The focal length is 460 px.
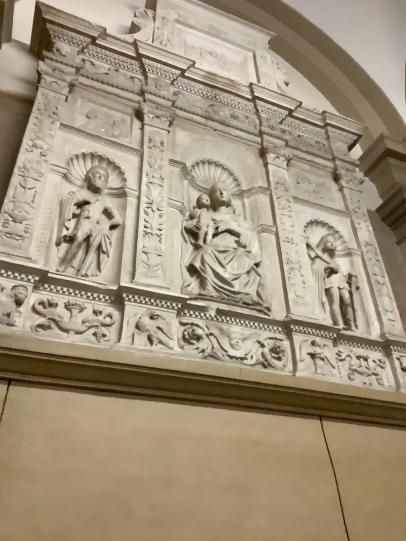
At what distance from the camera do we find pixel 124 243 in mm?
2094

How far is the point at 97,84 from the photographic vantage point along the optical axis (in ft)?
8.55

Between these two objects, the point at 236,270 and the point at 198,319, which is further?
the point at 236,270

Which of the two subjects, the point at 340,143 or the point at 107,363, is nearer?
the point at 107,363

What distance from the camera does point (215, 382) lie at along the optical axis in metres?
1.69

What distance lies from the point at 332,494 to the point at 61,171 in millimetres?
1794

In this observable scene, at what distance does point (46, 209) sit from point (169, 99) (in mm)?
1215

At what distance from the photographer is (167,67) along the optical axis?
114 inches

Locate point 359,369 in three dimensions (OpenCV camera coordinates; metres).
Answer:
(0.74, 0.48, 2.16)

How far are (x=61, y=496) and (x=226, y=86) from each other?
8.56 feet

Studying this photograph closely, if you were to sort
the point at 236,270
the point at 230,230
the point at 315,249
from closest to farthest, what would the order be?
the point at 236,270 → the point at 230,230 → the point at 315,249

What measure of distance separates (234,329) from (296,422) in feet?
1.48

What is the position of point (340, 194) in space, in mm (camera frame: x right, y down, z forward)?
(893, -489, 2992)

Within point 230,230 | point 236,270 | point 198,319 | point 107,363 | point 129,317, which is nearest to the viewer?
point 107,363

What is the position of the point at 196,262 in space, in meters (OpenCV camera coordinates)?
(-0.03, -0.03, 2.18)

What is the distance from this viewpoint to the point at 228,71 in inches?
127

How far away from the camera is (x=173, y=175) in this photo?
2.46 meters

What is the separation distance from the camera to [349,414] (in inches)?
75.6

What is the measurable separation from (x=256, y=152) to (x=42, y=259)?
5.24ft

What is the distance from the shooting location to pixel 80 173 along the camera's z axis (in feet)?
7.25

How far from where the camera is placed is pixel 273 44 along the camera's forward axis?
13.4ft

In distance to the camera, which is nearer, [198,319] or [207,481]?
[207,481]

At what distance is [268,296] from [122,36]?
1869mm
